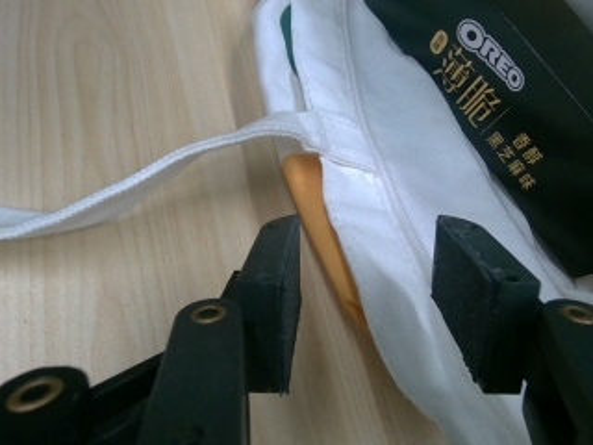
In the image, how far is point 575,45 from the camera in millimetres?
162

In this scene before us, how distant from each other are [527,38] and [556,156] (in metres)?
0.050

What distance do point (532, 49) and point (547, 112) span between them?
0.085ft

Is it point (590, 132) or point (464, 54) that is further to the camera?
point (464, 54)

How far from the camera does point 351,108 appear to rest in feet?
0.542

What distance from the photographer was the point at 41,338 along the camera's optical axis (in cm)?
12.7

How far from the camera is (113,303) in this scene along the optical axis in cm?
13.6

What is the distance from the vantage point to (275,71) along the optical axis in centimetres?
17.1

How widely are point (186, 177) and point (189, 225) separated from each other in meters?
0.020

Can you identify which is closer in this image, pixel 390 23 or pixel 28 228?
pixel 28 228

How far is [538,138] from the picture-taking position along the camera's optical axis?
0.164 meters

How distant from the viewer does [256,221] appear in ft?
0.523

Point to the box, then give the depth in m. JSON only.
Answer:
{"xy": [569, 139], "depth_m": 0.152}

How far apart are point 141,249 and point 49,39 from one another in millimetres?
97

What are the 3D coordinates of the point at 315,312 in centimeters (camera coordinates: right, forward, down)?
(0.8, 15.0, 3.4)

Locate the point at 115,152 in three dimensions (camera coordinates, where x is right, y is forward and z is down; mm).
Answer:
(-67, 157, -26)

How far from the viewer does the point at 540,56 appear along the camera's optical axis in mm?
152

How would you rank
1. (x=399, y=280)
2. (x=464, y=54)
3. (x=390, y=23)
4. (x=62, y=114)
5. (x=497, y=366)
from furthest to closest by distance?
(x=390, y=23) → (x=464, y=54) → (x=62, y=114) → (x=399, y=280) → (x=497, y=366)
